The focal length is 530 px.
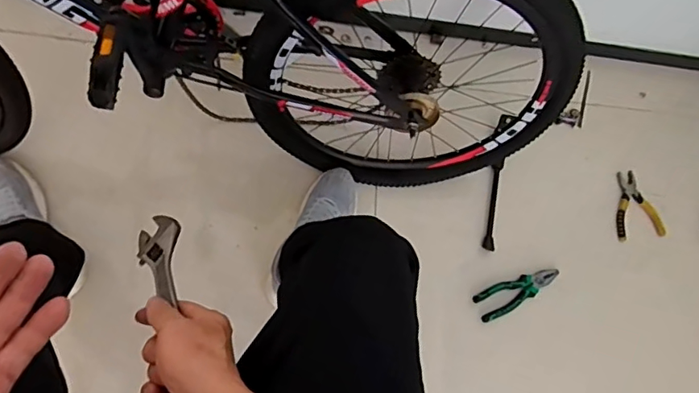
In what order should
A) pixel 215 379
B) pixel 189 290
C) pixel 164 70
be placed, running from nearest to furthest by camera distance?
1. pixel 215 379
2. pixel 164 70
3. pixel 189 290

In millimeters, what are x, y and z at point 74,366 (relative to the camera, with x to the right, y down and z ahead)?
(-478, 296, 916)

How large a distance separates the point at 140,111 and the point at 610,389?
3.579ft

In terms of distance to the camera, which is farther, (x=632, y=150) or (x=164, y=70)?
(x=632, y=150)

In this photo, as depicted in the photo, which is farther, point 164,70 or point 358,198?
point 358,198

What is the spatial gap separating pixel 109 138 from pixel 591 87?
106.5 cm

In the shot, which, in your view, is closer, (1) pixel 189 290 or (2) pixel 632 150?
(1) pixel 189 290

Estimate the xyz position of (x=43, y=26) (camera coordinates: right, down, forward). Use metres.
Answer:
(-0.620, -0.344, 1.069)

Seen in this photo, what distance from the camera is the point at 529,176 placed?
3.568 feet

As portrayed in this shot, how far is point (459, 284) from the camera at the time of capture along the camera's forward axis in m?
1.049

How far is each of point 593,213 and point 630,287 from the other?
0.164 m

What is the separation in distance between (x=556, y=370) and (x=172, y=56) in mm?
881

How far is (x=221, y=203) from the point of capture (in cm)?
123.3

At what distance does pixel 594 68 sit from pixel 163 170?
997 mm

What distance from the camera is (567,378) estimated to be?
1.007m

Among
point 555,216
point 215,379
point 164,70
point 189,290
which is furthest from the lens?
point 555,216

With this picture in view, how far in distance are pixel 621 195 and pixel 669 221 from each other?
0.452 feet

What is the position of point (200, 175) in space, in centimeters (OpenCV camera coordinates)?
(-33.8, -4.7, 119.7)

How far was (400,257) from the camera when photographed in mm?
537

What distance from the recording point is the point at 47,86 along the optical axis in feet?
3.539

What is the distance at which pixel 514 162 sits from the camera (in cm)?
110.0

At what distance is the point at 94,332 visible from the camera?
945mm

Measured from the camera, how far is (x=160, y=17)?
2.233 feet
